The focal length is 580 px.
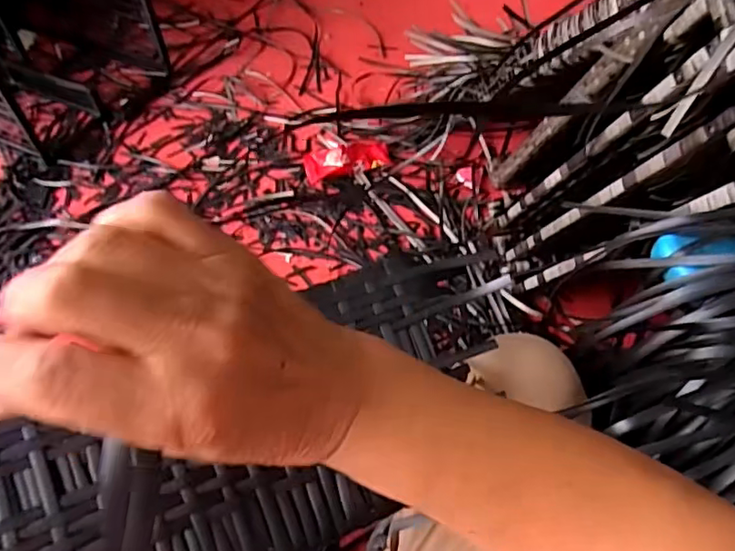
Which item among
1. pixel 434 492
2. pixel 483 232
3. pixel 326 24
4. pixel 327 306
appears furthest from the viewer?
pixel 326 24

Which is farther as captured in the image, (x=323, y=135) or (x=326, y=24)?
(x=326, y=24)

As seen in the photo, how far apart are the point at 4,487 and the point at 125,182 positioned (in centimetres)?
96.5

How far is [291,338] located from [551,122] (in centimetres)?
86.7

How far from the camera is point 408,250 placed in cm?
115.3

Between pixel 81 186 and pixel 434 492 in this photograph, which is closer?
pixel 434 492

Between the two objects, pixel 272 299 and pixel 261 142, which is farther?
pixel 261 142

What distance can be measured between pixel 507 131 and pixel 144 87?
35.83 inches

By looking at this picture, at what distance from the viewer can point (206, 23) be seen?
1.637 metres

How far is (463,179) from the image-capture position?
1.252m

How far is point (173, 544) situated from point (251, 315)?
0.957 ft

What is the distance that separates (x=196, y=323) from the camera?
0.185 metres

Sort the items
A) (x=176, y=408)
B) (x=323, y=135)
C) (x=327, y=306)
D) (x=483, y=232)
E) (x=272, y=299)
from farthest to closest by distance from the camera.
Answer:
1. (x=323, y=135)
2. (x=483, y=232)
3. (x=327, y=306)
4. (x=272, y=299)
5. (x=176, y=408)

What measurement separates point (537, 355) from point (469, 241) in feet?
2.113

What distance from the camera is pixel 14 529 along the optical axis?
1.309ft

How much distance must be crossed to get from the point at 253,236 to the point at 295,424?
3.252ft

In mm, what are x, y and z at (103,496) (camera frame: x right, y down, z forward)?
(-183, 153, 412)

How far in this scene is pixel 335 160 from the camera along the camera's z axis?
124.4cm

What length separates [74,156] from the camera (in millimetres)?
1305

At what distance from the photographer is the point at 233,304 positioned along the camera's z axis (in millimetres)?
196

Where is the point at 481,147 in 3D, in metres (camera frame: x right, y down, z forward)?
(0.264, -0.297, 1.325)

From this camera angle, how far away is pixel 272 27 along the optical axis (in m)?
1.627

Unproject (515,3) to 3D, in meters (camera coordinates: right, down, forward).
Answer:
(0.440, -0.810, 1.682)
